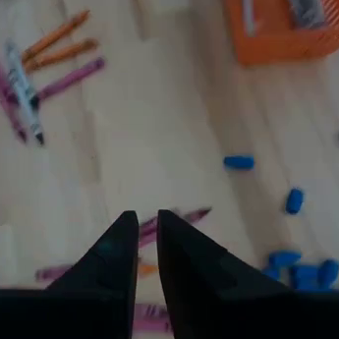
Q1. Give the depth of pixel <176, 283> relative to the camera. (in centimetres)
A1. Roughly 8.4 centimetres.

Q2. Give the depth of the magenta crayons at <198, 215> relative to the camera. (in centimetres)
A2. Roughly 28.9 centimetres.

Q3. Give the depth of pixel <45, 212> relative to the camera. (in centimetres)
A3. Roughly 28.1 centimetres.

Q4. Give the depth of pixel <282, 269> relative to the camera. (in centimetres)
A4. Roughly 27.7 centimetres.

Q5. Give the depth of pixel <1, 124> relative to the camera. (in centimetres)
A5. Roughly 30.2 centimetres.

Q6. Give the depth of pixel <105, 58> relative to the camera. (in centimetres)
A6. Roughly 32.8 centimetres.

